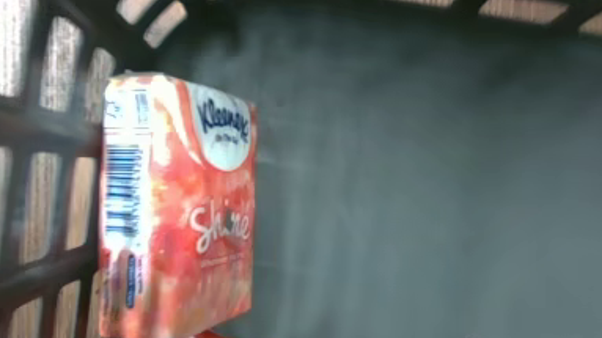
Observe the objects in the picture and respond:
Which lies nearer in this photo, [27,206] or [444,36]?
[27,206]

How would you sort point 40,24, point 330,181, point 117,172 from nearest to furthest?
point 40,24 < point 117,172 < point 330,181

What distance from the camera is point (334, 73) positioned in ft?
0.64

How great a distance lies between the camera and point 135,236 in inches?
5.32

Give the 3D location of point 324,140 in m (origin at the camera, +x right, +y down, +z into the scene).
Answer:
(0.009, -0.010, 0.193)

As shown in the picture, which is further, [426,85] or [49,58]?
[426,85]

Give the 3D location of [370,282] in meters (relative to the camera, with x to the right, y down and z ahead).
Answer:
(0.026, 0.043, 0.193)

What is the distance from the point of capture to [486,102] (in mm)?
199

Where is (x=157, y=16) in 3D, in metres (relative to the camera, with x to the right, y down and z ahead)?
(-0.044, -0.046, 0.155)

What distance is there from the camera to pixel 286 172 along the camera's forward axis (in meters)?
0.19

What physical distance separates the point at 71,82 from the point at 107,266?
0.167 feet

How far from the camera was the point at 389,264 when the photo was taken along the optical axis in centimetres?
19.3

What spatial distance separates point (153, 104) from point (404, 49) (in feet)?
0.34

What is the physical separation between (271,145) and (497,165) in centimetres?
8.7

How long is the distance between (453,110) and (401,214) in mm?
44

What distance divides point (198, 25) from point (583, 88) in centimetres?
14.8

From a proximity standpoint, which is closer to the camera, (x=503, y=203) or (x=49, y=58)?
(x=49, y=58)

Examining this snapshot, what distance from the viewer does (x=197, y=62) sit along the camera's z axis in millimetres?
188

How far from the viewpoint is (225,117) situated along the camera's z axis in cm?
15.3

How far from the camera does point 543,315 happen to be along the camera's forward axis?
0.20 metres

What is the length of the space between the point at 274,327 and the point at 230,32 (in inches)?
4.37

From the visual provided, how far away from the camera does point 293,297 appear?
19.0 cm

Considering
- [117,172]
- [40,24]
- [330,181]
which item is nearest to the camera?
[40,24]
